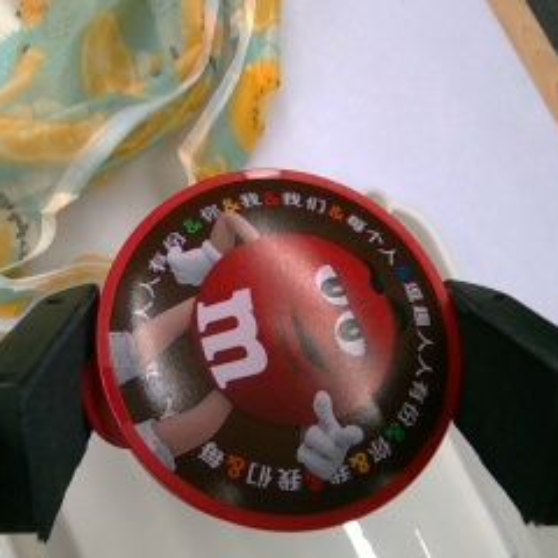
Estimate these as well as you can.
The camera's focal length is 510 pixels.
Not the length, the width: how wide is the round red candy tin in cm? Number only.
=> 6.3
